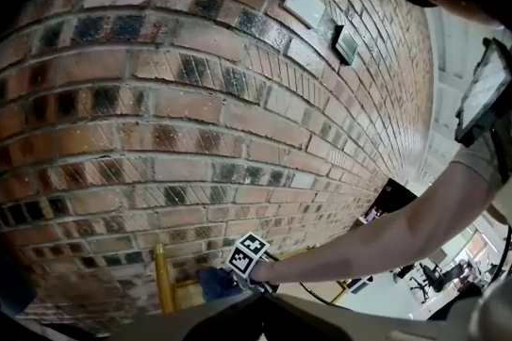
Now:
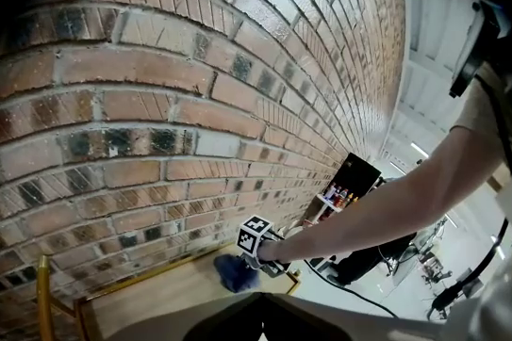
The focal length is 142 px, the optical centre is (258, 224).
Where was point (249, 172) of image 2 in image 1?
[315, 199]
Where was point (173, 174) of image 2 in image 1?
[274, 199]
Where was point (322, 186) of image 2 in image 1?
[364, 209]
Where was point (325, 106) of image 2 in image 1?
[371, 146]
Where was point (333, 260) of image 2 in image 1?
[370, 281]
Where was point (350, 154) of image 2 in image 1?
[389, 180]
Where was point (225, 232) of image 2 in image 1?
[287, 244]
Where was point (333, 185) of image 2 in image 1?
[373, 208]
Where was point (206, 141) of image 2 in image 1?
[297, 178]
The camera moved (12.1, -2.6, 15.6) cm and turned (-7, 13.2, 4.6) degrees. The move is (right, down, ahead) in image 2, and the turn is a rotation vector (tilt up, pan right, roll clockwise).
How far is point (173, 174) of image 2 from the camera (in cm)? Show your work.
Same point in image 1: (274, 199)
Lens distortion: too large to triangulate
Depth ≈ 27.0 cm
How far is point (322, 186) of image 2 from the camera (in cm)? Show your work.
Same point in image 1: (364, 209)
Lens distortion: too large to triangulate
Depth ≈ 119.0 cm
